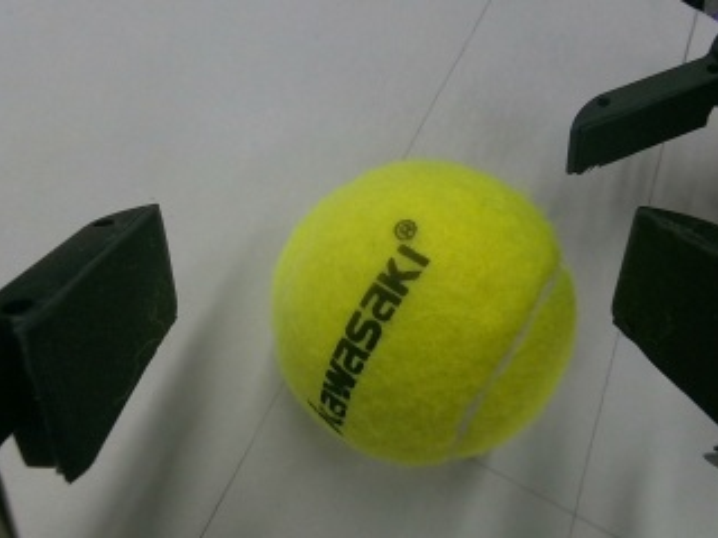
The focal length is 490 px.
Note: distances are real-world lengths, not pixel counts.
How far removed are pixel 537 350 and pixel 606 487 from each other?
3.55 inches

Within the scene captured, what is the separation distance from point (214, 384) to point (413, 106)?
118 mm

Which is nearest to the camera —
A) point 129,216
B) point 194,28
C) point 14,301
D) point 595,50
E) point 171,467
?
point 14,301

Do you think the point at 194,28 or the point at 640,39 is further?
the point at 640,39

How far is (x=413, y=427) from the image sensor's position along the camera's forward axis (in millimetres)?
87

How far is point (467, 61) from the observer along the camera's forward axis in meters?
0.193

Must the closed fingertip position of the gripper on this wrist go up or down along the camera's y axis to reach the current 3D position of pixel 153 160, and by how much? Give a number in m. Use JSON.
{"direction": "up", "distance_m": 0.028}

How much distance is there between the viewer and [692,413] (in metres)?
0.164

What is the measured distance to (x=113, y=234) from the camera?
0.258 feet

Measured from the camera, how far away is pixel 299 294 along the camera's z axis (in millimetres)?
92

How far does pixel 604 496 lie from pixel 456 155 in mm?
120

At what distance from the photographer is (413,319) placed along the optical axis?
0.082 m

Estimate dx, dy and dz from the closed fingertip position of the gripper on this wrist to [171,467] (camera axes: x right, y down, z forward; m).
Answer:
(-0.052, 0.053, 0.012)

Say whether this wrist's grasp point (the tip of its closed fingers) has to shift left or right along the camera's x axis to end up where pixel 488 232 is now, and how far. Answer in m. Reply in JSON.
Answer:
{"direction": "right", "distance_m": 0.017}

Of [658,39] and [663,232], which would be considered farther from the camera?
[658,39]

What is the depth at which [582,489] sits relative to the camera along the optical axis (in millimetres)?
145

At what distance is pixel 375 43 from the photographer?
0.184 meters

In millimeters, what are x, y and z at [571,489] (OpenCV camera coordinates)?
(63, 66, 144)

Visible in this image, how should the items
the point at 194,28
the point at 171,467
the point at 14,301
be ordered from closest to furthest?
1. the point at 14,301
2. the point at 171,467
3. the point at 194,28

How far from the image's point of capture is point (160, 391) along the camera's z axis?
12.4 cm

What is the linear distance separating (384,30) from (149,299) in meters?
0.149

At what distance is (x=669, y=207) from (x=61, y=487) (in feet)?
0.735

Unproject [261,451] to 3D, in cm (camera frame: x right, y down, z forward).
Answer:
(-2.5, 4.7, 12.6)

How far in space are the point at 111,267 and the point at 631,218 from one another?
18.3 centimetres

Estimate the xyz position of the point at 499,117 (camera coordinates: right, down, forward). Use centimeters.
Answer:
(5.4, -5.9, 18.7)

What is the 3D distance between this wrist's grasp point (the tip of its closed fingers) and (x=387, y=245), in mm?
23

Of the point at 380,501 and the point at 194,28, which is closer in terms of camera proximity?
the point at 380,501
